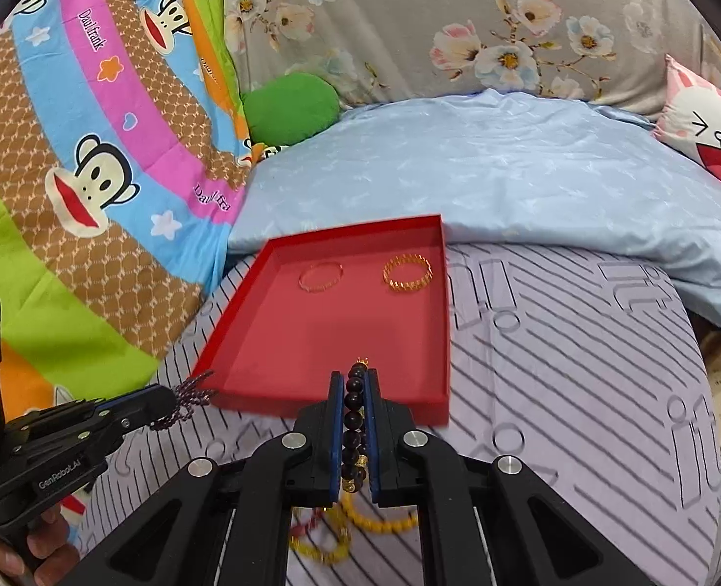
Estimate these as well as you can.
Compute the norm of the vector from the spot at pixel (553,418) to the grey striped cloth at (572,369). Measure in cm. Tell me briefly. That's roughly 5.1 cm.
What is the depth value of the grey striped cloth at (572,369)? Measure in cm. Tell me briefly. It's roughly 21.3 cm from the lens.
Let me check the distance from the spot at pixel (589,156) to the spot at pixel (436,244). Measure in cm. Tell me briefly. About 41.5 cm.
